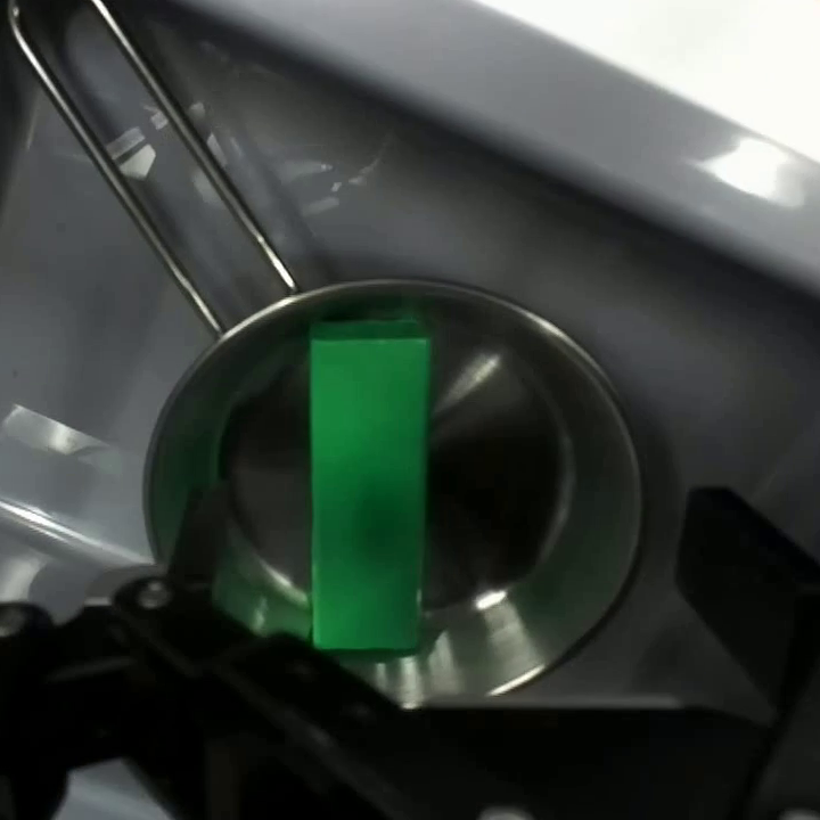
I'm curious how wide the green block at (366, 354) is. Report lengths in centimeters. About 2.8 cm
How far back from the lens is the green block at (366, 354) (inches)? About 7.6 in
